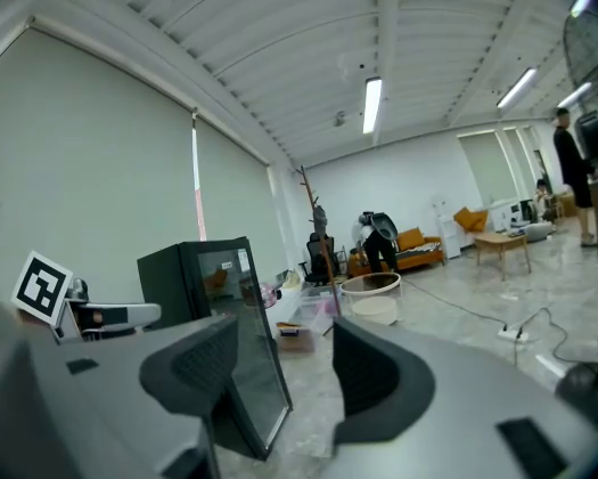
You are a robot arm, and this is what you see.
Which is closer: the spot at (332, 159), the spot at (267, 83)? The spot at (267, 83)
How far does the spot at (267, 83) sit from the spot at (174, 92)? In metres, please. Roughly 1.1 m
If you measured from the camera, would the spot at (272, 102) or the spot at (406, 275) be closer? The spot at (272, 102)
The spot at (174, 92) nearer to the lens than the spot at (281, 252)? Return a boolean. True
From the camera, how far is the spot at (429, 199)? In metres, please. Roughly 3.2 m
